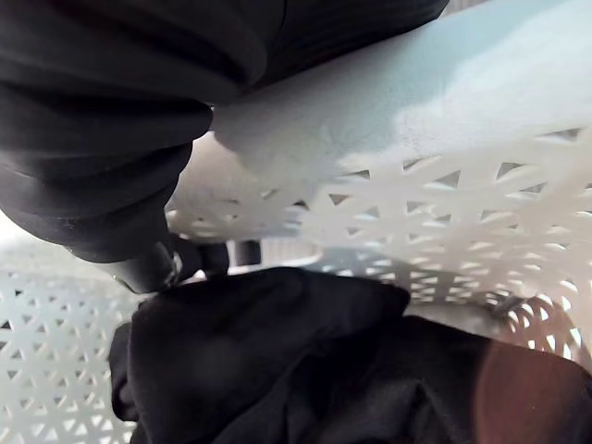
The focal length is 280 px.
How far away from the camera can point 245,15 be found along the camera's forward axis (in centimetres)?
4.5

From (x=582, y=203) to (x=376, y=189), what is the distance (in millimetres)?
66

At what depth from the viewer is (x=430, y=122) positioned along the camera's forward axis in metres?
0.07

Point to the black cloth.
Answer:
[277, 360]

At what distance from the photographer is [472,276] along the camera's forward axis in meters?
0.15

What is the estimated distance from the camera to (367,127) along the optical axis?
69mm

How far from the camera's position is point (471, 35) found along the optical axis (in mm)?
58

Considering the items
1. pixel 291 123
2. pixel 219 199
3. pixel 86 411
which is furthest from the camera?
pixel 86 411

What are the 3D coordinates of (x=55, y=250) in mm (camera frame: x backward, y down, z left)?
(-146, 9, 121)

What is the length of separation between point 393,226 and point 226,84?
7.6 centimetres

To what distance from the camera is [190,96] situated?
0.05 metres

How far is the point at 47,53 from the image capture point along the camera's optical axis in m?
0.03

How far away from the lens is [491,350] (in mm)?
143

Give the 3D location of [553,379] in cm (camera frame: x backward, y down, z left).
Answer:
(-13.0, 6.9, -12.6)

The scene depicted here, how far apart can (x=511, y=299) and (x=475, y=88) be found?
0.560 feet

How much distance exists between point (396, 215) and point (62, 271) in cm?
19.2

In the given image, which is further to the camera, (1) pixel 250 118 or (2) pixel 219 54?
(1) pixel 250 118
